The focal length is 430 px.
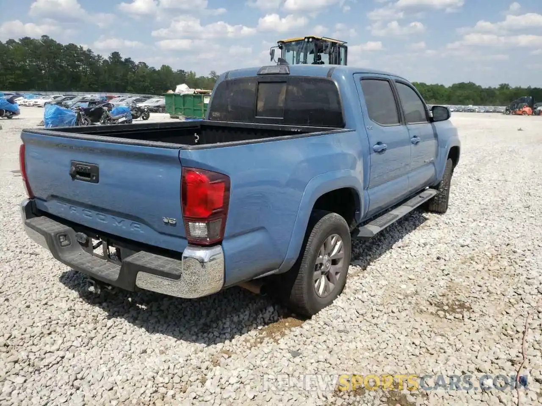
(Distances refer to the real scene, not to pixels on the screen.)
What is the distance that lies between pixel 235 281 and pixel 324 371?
2.92 feet

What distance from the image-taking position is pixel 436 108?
5.50m

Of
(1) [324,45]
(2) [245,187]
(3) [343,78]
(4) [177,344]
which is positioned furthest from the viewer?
(1) [324,45]

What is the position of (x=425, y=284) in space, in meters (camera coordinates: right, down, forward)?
(1.52, 0.80, 4.20)

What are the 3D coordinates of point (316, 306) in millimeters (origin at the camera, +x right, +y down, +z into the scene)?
(371, 844, 3467)

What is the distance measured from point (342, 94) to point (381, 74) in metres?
0.96

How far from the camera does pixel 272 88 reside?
4469 mm

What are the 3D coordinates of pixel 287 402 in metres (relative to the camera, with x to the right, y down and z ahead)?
(0.10, 1.22, 2.59)

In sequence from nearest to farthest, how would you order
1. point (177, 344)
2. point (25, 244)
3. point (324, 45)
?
point (177, 344) → point (25, 244) → point (324, 45)

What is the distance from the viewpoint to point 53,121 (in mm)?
16391

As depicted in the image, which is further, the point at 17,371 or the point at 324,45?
the point at 324,45

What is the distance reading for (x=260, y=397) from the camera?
2.63 meters

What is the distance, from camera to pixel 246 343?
319 cm

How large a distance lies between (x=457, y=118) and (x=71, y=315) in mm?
41250

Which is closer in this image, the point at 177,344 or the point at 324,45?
the point at 177,344

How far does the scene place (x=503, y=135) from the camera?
21.8 m

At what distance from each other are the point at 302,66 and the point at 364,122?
2.89 ft

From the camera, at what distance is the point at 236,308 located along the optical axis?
3656 mm

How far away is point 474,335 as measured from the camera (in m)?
3.30

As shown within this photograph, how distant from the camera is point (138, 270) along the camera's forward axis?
106 inches

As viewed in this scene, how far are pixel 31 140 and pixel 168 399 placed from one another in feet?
7.37

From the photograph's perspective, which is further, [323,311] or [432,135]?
[432,135]

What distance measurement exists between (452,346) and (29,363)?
118 inches
